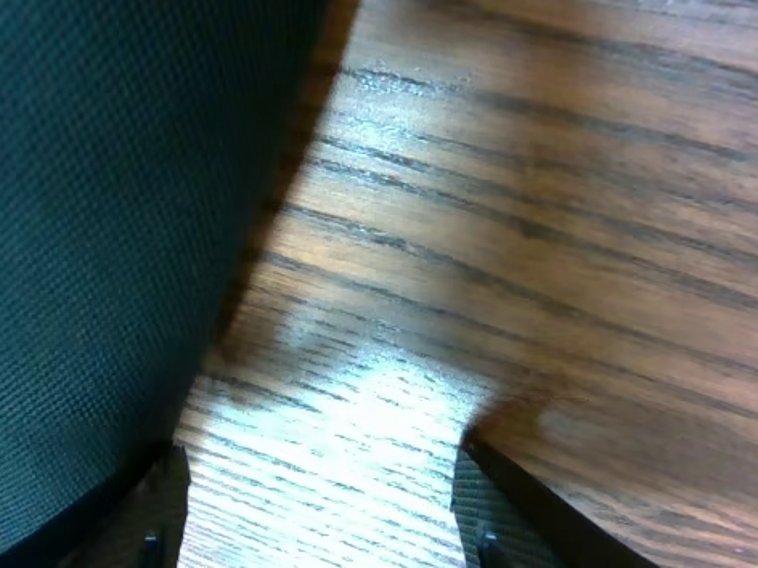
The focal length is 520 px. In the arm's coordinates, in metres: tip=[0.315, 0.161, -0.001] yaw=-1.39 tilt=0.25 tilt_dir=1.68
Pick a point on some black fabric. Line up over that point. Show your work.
Black fabric: at (47, 124)
Going straight down, the gripper lands at: (330, 434)
Gap right in the picture ≈ -0.027 m
Gap up in the picture ≈ 0.062 m
Picture right, in the arm's axes = (cos(yaw), sin(yaw)) = (cos(-1.39), sin(-1.39)) = (0.180, -0.984)
Picture up, in the arm's axes = (-sin(yaw), cos(yaw)) = (0.984, 0.180)
Move = gap right × picture right + gap up × picture up = -0.027 × (0.180, -0.984) + 0.062 × (0.984, 0.180) = (0.056, 0.038) m
Target = tip + move = (0.315, 0.161) + (0.056, 0.038) = (0.371, 0.199) m
Distance to move = √(0.056² + 0.038²) = 0.068 m
Lined up before the move (within 0.02 m)? 0.068 ≥ 0.02, so no
